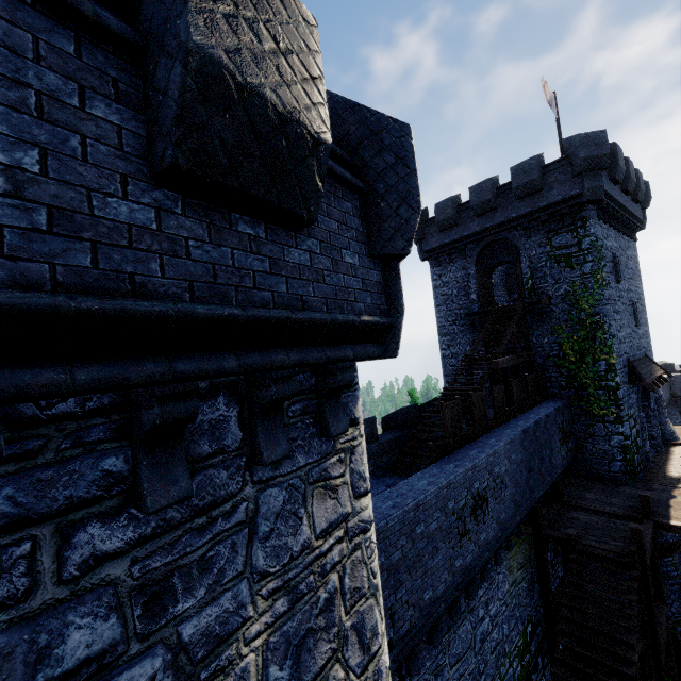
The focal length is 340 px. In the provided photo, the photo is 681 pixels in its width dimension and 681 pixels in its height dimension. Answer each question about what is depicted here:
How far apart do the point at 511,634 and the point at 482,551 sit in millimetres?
4669

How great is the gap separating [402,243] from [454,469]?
7.51 metres

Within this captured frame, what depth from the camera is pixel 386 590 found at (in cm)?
694

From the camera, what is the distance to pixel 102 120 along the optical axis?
6.53ft

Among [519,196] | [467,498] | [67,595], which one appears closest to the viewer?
[67,595]

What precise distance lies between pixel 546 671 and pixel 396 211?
1858cm

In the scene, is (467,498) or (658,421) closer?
(467,498)

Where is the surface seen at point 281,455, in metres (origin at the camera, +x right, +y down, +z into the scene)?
(-0.55, 1.08, 3.18)

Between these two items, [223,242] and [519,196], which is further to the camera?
[519,196]

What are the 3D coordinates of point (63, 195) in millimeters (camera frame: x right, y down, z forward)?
(-1458, -764, 1791)

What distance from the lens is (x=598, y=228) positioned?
1739 cm

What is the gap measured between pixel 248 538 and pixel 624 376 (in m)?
21.1

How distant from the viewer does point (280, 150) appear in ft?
8.51

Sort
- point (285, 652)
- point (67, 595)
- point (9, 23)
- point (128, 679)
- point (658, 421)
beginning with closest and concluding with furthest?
point (9, 23)
point (67, 595)
point (128, 679)
point (285, 652)
point (658, 421)

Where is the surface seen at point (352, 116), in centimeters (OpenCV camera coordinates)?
(16, -293, 446)

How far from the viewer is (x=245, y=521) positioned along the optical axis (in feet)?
9.87

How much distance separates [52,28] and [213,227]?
49.2 inches

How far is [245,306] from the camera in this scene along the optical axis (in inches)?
104

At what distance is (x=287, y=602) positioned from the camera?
3.29 m

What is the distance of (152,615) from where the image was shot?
2336 mm

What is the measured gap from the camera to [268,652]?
3.05 metres

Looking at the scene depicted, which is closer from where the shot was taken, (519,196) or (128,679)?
(128,679)

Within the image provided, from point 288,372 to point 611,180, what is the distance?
74.2 ft
